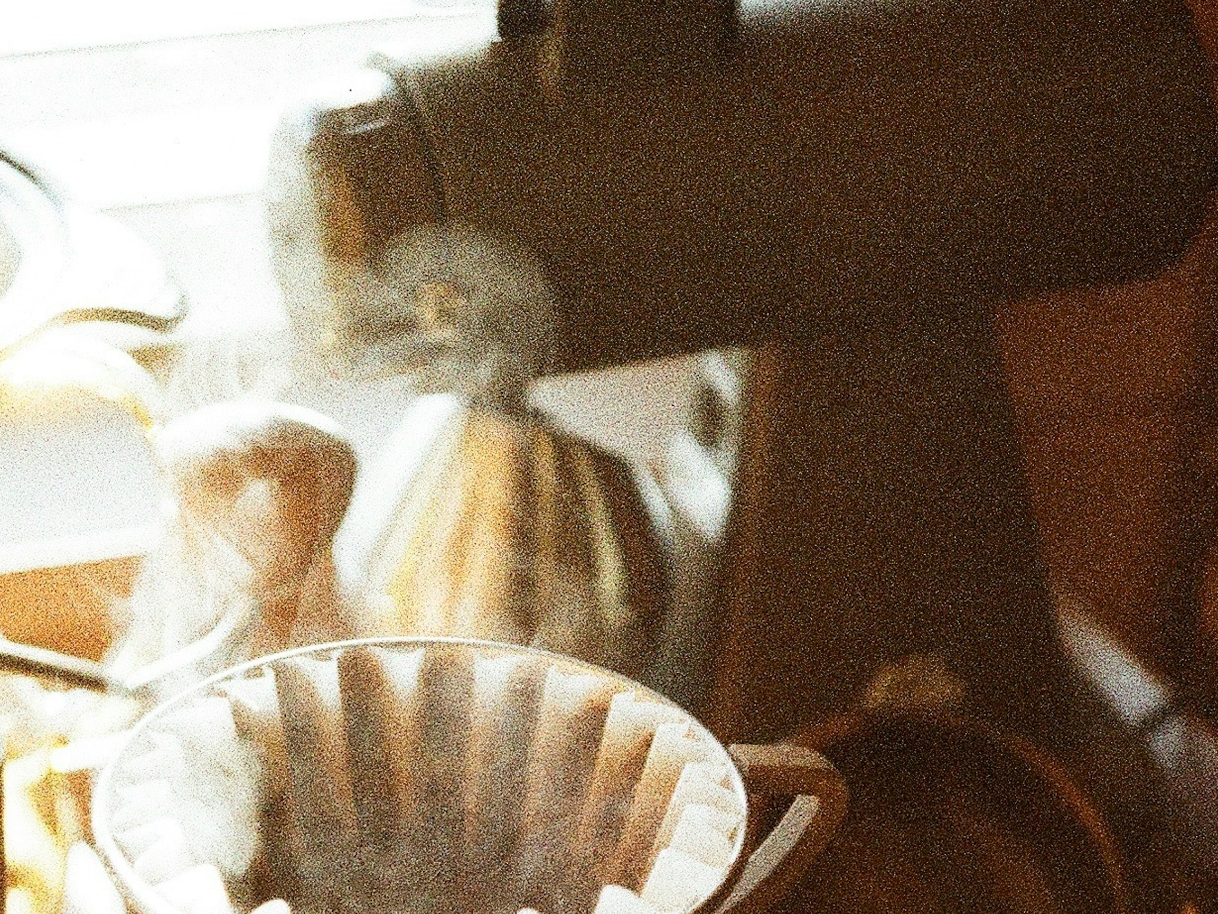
(1) So how far away from us is the spot at [211, 535] in this picture, in mm?
Solution: The spot at [211, 535] lies at roughly 857mm from the camera.
(2) Estimate depth: the grinder body near [807, 254]. [mm]
Solution: In camera coordinates, the grinder body near [807, 254] has a depth of 865mm.
(3) closer to camera: the spot at [814, 42] or the spot at [507, 839]?
Solution: Weighing the spot at [814, 42] against the spot at [507, 839] for camera distance, the nearer is the spot at [507, 839].
(4) distance from camera to the dripper ribbed cone near [425, 879], in mm?
Solution: The range from the camera to the dripper ribbed cone near [425, 879] is 751mm.
(5) i need the depth for the spot at [513, 102]
[mm]
Solution: The camera sees the spot at [513, 102] at a depth of 839mm.
(6) Between the grinder body near [807, 254] and the dripper ribbed cone near [425, 879], how far is it, in mm?
Solution: The actual distance between the dripper ribbed cone near [425, 879] and the grinder body near [807, 254] is close to 197mm.
